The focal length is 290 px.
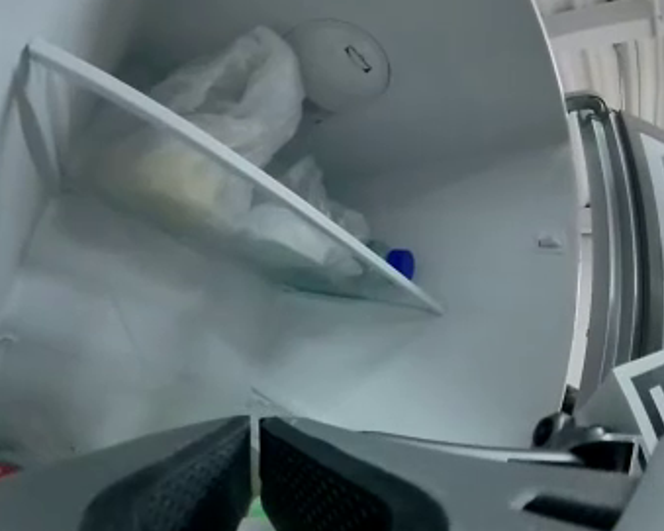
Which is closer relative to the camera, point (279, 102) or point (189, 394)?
point (279, 102)

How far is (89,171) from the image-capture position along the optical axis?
0.830 feet

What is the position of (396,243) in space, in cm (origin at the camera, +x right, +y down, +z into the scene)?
(9.1, -3.0, 42.4)

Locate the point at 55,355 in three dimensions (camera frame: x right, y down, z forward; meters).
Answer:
(-0.342, 0.115, 0.260)

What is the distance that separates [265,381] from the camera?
1.571 ft

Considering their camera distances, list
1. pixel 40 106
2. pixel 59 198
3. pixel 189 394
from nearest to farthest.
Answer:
1. pixel 40 106
2. pixel 59 198
3. pixel 189 394

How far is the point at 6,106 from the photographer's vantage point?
8.0cm

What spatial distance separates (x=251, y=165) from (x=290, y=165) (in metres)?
0.162

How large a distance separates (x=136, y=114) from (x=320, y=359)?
1.287 ft

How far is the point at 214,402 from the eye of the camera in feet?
1.401

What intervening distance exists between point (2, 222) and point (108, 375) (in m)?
0.262

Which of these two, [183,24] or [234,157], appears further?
[183,24]

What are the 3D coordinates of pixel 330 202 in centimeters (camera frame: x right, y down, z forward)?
(-0.1, -6.8, 32.1)

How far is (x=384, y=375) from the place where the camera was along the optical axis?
36.4 cm

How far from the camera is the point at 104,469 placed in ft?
0.169

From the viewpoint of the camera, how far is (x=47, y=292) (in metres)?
0.259

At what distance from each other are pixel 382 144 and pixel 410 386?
324mm

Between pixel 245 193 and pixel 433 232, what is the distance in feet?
0.813

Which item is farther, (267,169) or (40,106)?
(267,169)

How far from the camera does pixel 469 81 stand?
292 millimetres

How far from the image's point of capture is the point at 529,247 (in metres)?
0.315

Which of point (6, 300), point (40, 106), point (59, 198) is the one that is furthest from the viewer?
point (59, 198)

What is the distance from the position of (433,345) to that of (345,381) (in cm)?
12.8
